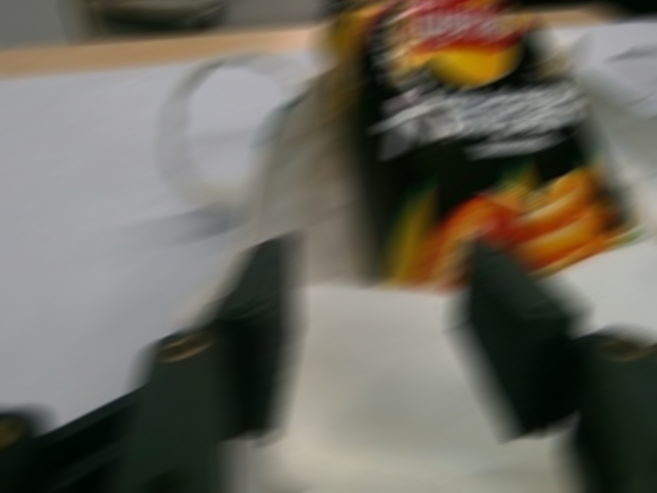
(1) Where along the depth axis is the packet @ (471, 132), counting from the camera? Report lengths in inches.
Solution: 7.4 in from the camera.
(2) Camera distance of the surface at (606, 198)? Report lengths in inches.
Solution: About 7.7 in.
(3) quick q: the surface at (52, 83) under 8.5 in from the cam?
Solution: No.
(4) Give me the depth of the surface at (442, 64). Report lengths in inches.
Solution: About 7.8 in from the camera.
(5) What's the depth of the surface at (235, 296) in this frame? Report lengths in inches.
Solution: Maybe 2.9 in.
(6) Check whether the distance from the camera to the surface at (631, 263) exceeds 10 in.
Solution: No.
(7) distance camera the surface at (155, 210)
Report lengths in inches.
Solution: 10.7 in.
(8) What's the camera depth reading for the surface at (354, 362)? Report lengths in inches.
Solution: Looks like 6.1 in.
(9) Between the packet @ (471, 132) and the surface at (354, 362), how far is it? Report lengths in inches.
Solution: Looks like 4.3 in.
